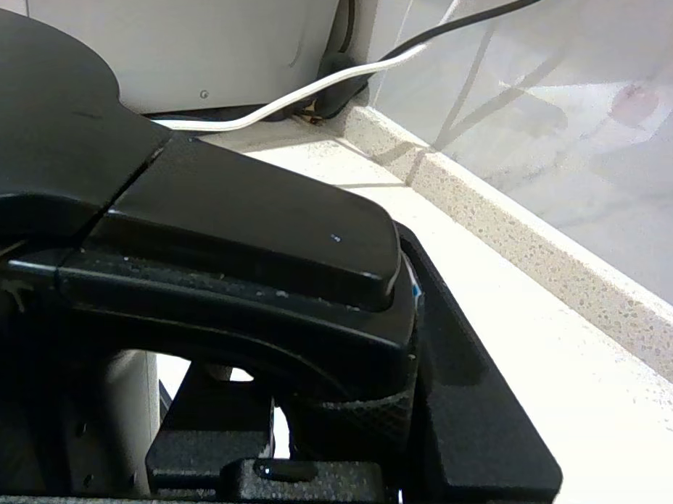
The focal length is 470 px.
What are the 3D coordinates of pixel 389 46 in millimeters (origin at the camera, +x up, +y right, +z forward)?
(230, 58, 530)

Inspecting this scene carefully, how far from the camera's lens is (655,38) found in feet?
1.193

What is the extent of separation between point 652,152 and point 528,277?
0.144 metres

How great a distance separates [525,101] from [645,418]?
0.278 metres

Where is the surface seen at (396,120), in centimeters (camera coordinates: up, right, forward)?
(15.3, 6.8, 55.6)

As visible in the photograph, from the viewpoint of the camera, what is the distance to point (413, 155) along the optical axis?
53.5cm

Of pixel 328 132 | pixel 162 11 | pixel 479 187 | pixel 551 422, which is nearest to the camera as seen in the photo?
pixel 551 422

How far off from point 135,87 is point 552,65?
0.372 meters

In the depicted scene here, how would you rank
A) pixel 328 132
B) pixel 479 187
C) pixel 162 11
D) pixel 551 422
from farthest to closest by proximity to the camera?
pixel 328 132 > pixel 479 187 > pixel 162 11 > pixel 551 422

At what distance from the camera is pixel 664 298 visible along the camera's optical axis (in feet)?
1.322

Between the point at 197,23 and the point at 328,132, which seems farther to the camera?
the point at 328,132

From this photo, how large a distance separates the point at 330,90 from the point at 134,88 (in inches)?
9.48

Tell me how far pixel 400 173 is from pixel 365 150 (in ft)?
0.196

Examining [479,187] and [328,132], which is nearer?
[479,187]

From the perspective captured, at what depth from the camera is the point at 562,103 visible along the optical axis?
1.385ft

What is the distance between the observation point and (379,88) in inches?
22.05

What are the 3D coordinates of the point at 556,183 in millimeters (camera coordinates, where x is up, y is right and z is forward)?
(62, 198, 443)

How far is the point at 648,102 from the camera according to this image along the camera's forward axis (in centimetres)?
37.7

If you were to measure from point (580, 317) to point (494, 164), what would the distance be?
0.540 ft

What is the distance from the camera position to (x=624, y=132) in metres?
0.394

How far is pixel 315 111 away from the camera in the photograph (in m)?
0.598

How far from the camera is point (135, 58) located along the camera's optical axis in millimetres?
400
